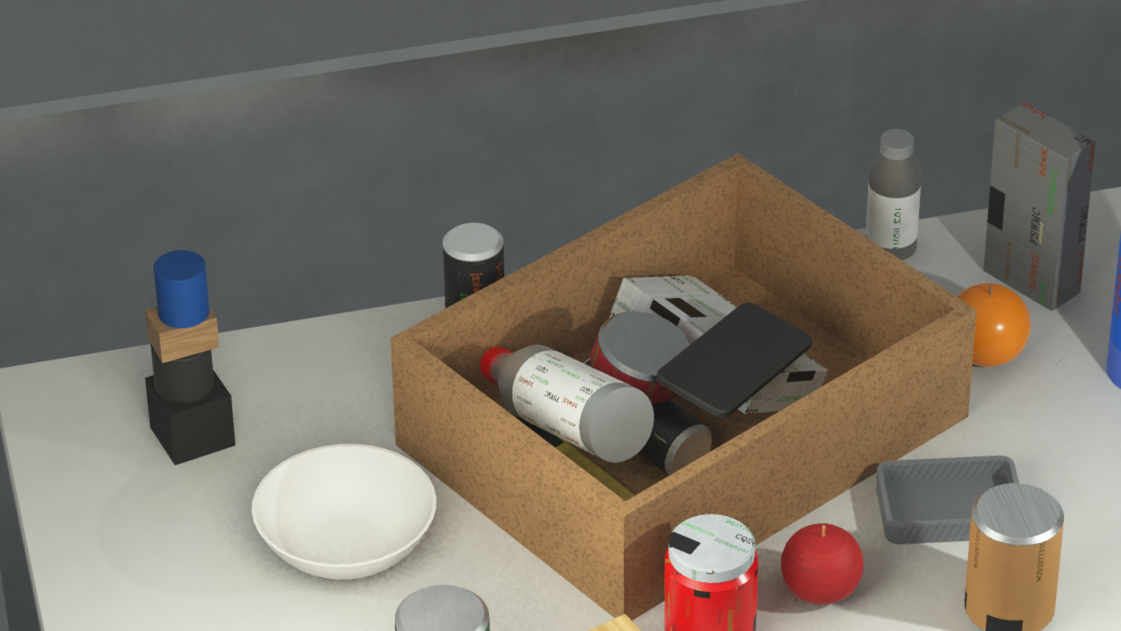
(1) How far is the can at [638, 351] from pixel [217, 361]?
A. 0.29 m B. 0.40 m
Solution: B
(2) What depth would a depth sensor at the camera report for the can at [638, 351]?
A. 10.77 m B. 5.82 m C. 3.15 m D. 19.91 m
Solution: C
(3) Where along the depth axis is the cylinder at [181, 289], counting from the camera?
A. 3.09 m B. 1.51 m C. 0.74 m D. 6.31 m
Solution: A
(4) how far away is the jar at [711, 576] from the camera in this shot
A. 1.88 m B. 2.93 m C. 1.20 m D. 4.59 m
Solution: B
